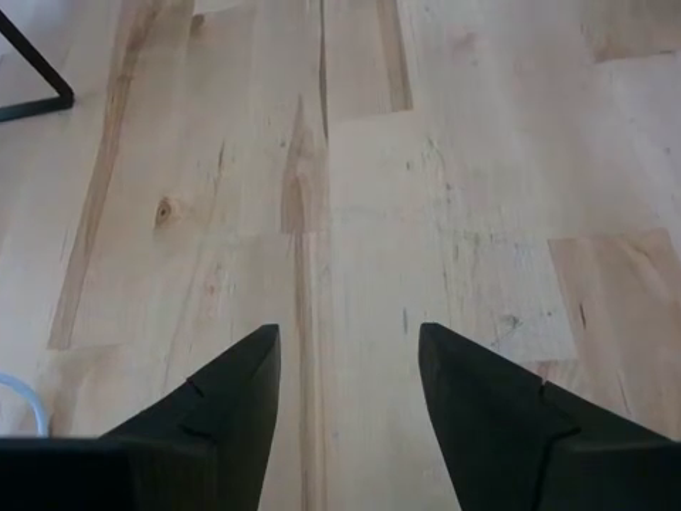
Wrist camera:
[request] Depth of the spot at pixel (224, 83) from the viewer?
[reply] 26.2 centimeters
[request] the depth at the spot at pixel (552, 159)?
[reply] 20.7 centimeters
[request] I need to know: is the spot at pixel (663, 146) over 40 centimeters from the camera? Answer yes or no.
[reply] no
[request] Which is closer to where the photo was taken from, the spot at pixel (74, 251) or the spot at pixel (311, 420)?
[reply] the spot at pixel (311, 420)
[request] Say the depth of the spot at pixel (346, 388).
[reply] 17.2 centimeters
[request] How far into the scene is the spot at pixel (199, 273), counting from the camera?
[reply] 20.4 centimeters
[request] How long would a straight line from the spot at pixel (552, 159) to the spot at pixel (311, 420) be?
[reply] 15.1 centimeters
